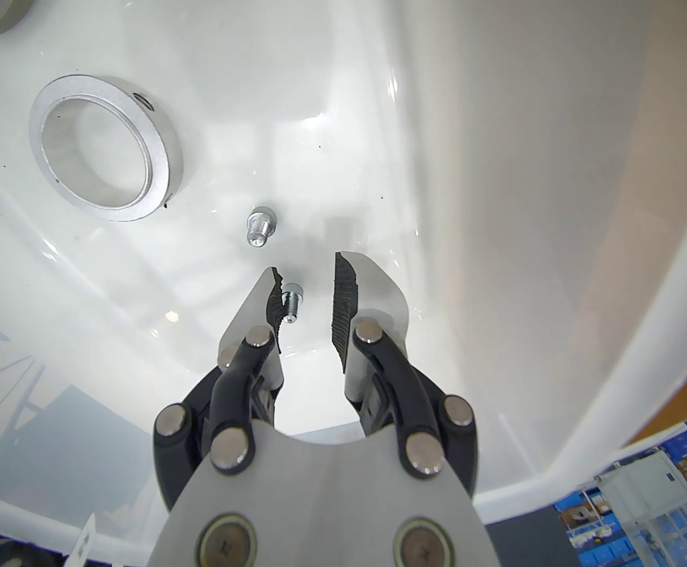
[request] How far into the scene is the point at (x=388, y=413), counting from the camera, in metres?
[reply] 0.068 m
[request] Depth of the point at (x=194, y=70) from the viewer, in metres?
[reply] 0.085 m
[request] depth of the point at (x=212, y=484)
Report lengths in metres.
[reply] 0.051 m
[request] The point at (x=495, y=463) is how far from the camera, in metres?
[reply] 0.099 m
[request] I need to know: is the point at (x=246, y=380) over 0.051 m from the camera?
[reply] yes
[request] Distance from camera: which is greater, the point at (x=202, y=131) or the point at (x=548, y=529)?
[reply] the point at (x=548, y=529)
